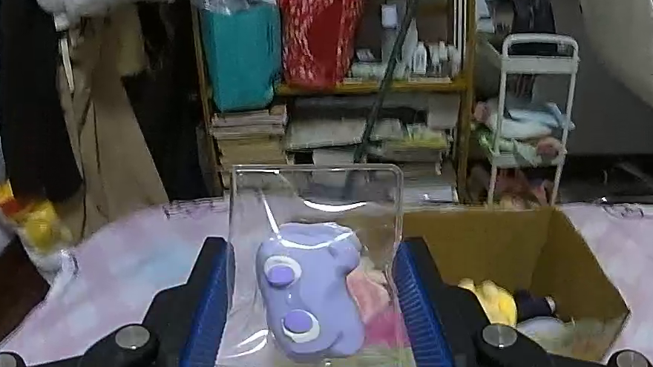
Query: Consider the purple plush toy. Is the cardboard box @ [537, 252] to its right or its left in the image?
Result: right
Query: Compared with 1 cm, is the purple plush toy narrower? (Y/N)
Result: N
Query: From where the camera sits, is the cardboard box @ [537, 252] farther or closer than the purple plush toy?
Result: farther
